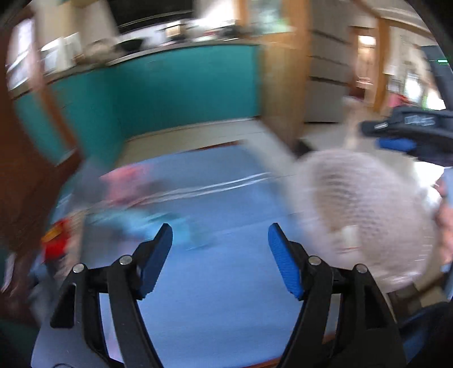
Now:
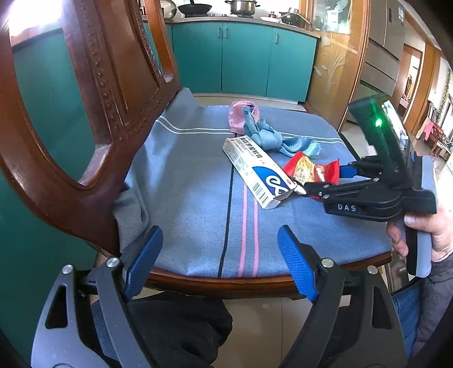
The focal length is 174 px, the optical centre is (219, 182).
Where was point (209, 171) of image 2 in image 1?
[92, 264]
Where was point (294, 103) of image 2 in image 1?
[245, 119]
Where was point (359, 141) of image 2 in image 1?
[325, 140]
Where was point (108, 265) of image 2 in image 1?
on the gripper
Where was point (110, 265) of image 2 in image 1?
on the gripper
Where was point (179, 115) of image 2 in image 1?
[79, 194]
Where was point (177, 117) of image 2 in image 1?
[78, 196]
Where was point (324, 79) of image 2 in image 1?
[271, 87]
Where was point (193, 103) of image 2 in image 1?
[95, 173]
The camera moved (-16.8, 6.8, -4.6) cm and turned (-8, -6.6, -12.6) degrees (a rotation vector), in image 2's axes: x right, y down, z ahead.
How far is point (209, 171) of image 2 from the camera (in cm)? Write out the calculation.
In image 1: (92, 264)
Lens distortion: too large to triangulate
Estimated depth ≈ 26.4 cm
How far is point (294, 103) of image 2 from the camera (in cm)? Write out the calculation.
In image 1: (245, 119)
Lens distortion: too large to triangulate
Estimated depth ≈ 150.3 cm
